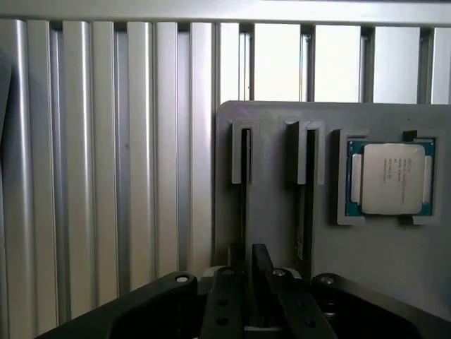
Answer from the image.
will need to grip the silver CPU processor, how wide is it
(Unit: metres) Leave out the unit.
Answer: 0.049
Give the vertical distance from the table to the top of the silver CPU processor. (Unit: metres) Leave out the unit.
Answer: 0.023
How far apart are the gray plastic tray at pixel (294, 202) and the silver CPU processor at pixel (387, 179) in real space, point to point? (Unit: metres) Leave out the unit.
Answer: 0.056
